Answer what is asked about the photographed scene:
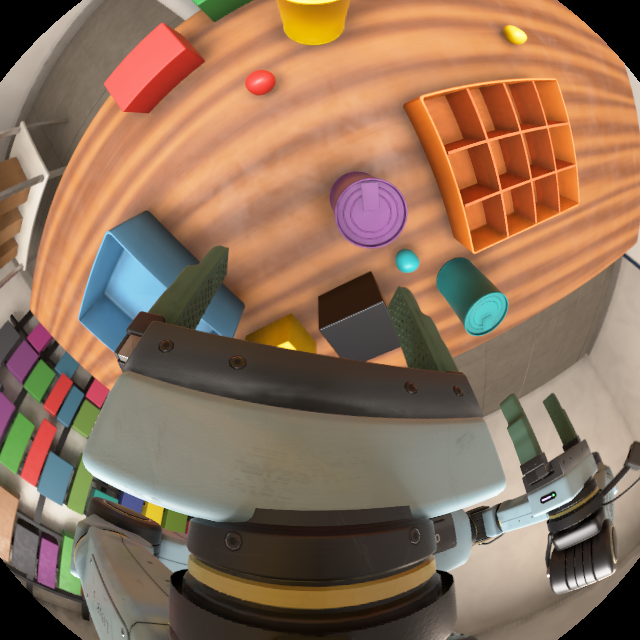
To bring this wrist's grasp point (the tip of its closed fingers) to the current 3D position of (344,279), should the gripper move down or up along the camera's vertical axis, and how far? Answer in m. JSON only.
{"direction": "up", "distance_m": 0.026}

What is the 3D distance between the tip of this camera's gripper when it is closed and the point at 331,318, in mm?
125

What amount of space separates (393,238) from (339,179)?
0.304 ft

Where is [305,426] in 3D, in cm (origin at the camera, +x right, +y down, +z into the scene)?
(-0.3, 2.3, 4.9)

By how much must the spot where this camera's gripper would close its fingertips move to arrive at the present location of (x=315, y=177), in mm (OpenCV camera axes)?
(-1, -127, 76)

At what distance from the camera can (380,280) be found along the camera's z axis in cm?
31.0

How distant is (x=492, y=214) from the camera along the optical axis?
22.0cm

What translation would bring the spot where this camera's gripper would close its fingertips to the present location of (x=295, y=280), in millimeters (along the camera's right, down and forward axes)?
(-28, -25, 158)

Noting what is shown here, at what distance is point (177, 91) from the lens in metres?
0.143

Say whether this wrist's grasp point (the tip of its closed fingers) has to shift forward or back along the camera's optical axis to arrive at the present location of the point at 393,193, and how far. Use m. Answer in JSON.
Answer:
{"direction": "forward", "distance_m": 0.020}

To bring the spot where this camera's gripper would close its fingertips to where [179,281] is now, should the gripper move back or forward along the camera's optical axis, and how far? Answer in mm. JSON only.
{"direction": "back", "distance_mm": 53}

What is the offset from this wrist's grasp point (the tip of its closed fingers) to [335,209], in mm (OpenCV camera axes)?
(16, -62, 27)

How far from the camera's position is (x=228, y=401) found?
0.161ft

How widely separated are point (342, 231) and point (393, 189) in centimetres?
5.6

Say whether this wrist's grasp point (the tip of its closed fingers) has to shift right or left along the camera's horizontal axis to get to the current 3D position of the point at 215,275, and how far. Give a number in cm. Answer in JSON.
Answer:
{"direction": "left", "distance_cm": 5.2}

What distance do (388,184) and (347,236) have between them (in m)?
0.057

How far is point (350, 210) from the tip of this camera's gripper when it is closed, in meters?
0.076

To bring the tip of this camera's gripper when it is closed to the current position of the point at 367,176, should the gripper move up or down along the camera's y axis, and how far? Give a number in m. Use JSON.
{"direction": "up", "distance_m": 0.097}

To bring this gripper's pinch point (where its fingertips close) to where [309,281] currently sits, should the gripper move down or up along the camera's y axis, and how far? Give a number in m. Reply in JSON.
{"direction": "up", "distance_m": 0.024}

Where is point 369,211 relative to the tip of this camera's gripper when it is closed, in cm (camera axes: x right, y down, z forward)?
(4.5, -6.3, 3.1)
